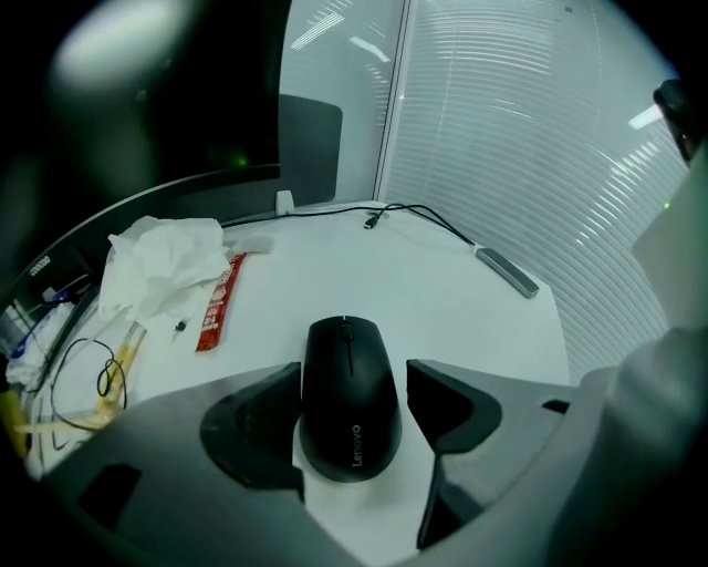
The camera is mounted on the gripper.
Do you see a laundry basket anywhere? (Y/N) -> N
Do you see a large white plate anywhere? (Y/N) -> N
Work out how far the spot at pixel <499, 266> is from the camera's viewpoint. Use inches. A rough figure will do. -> About 11 inches
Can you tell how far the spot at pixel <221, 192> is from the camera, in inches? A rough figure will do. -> About 9 inches
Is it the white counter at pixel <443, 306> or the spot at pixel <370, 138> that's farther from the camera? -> The spot at pixel <370, 138>
